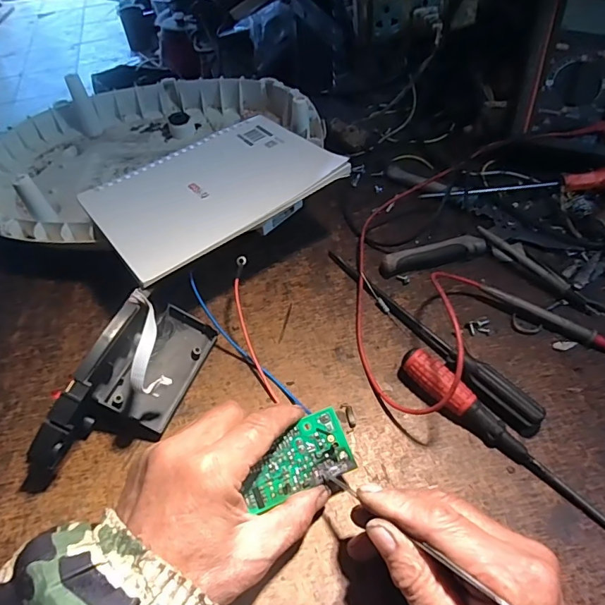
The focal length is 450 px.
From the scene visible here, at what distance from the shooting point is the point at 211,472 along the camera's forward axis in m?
0.236

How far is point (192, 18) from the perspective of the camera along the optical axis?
86.35 inches

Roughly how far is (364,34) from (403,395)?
0.407 meters

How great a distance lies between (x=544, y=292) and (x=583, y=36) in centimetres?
28.6

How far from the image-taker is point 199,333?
0.375 m

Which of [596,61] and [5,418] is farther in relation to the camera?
[596,61]

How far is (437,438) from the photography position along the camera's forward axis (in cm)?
32.8

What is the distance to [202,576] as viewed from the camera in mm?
233

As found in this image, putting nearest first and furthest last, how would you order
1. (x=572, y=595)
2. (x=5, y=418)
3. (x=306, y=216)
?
(x=572, y=595) → (x=5, y=418) → (x=306, y=216)

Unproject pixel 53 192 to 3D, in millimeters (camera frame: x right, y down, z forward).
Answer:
(-260, -115, 474)

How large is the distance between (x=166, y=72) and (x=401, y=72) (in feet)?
6.789

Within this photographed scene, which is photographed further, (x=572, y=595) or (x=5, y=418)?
(x=5, y=418)

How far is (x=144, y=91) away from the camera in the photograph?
21.33 inches

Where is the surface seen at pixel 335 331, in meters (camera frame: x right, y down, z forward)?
(0.028, 0.025, 0.385)

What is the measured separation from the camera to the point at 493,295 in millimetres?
393

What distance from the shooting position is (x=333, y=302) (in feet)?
1.326

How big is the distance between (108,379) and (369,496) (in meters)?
0.207

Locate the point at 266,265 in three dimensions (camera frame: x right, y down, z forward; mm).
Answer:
(-35, -35, 433)

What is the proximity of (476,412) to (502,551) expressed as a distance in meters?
0.123

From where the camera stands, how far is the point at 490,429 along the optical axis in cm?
31.8

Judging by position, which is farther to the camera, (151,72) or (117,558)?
(151,72)

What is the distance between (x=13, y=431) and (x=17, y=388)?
0.037 meters

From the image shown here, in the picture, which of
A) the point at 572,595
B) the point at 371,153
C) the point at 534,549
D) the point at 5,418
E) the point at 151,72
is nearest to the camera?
the point at 534,549
